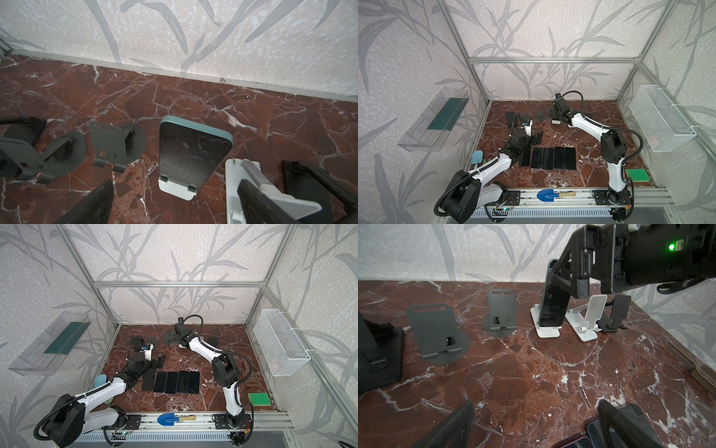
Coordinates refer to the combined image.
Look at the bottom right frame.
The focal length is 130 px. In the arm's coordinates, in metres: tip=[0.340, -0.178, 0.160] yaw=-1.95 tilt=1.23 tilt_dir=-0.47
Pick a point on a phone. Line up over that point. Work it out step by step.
Phone: at (553, 301)
Going straight down, the gripper lands at: (514, 434)
Offset right in the image ≈ 0.054 m
Offset up in the image ≈ 0.228 m
Image right, in the arm's axes = (cos(yaw), sin(yaw)) = (cos(-1.95), sin(-1.95)) = (-0.370, -0.929)
Image up, in the arm's axes = (-sin(yaw), cos(yaw)) = (0.929, -0.370)
Move = offset right · image right + offset up · image up = 0.054 · (-0.370, -0.929) + 0.228 · (0.929, -0.370) = (0.192, -0.135) m
New position = tip + move = (0.340, -0.178) + (0.192, -0.135) = (0.532, -0.313) m
Length of the move = √(0.192² + (-0.135)²) = 0.235 m
Lined up before the move (within 0.02 m)? 0.235 ≥ 0.02, so no
